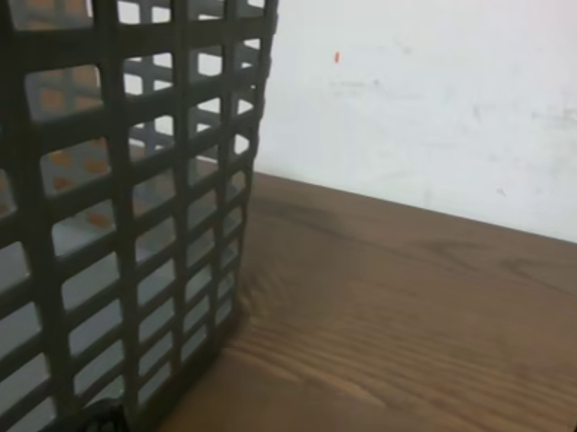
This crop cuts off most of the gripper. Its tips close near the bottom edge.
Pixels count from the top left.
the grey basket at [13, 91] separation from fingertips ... 12 cm
